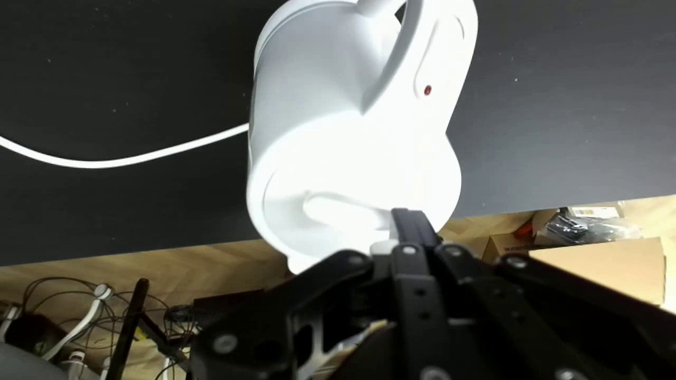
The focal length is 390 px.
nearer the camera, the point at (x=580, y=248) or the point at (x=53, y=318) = The point at (x=580, y=248).
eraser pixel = No eraser in this image.
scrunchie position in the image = No scrunchie in view.
